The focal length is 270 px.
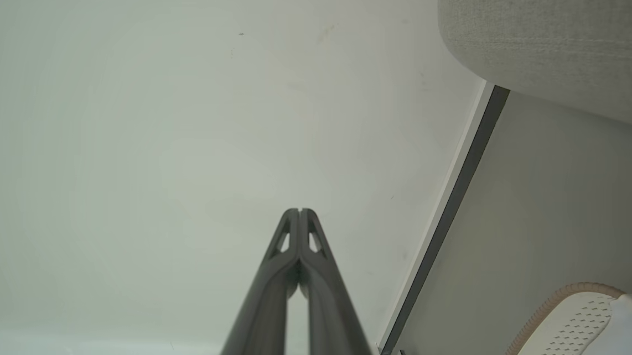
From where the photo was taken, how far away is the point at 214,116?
23.43 inches

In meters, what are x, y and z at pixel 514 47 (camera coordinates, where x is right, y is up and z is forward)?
(0.167, 0.110, 0.237)

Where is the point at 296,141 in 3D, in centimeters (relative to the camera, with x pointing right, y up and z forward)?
(-4.7, 8.4, 63.6)

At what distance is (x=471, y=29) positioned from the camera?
10.99 inches

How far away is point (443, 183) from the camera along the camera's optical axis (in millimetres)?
723

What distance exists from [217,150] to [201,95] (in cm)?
12.3

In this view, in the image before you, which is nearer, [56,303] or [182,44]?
[182,44]

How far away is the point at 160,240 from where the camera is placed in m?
0.722

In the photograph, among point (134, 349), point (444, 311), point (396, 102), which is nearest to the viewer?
point (396, 102)

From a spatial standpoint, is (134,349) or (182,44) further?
(134,349)

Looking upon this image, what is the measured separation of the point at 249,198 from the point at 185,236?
0.223 m

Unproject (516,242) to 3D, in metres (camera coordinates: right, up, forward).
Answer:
(0.424, -0.137, 0.570)

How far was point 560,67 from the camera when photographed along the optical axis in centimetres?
21.0

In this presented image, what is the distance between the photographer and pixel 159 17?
0.506 m

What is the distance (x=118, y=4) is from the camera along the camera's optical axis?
0.489 m

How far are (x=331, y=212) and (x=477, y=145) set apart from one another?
1.296ft

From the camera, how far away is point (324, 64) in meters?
0.570

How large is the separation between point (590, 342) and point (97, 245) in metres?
1.075

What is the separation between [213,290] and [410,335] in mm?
698

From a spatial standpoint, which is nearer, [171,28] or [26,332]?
[171,28]

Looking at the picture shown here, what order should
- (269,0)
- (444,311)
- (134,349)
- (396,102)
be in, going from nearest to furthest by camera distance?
(269,0)
(396,102)
(444,311)
(134,349)

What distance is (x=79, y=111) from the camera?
1.837ft

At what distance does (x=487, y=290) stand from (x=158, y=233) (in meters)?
0.851
